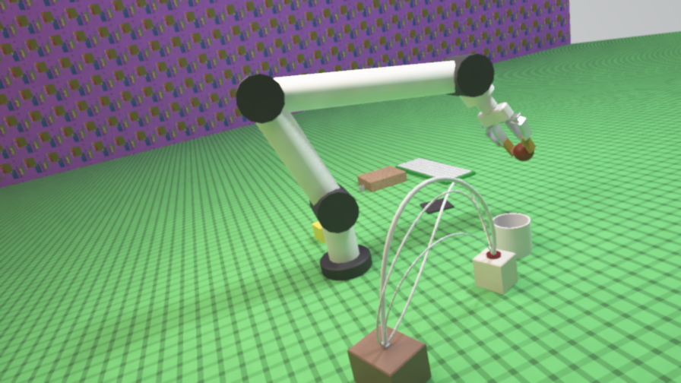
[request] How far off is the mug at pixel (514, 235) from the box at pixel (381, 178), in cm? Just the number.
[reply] 70.9
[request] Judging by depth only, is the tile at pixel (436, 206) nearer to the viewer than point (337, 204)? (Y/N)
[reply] N.
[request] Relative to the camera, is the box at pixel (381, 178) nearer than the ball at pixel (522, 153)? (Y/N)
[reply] N.
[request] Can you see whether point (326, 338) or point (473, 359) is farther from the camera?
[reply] point (326, 338)
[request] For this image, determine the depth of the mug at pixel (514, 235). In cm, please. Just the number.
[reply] 92.4
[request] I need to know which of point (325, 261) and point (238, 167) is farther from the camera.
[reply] point (238, 167)
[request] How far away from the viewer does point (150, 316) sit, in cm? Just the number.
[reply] 103.8
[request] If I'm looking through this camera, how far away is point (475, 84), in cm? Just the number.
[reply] 99.9
